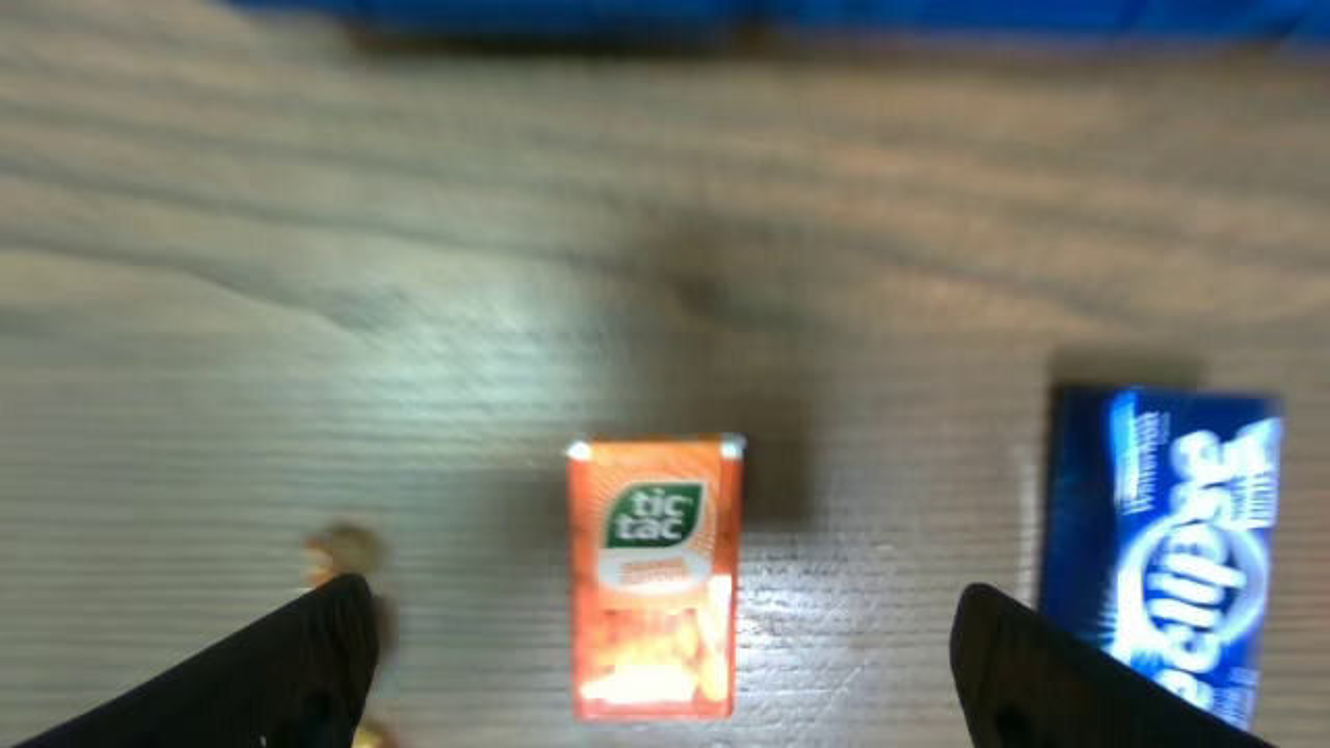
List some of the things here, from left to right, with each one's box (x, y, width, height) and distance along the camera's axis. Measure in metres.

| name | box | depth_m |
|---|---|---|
| small brown object | [303, 522, 84, 64] | 0.157 |
| orange tic tac box | [567, 434, 177, 285] | 0.145 |
| blue gum pack | [1039, 386, 243, 343] | 0.144 |

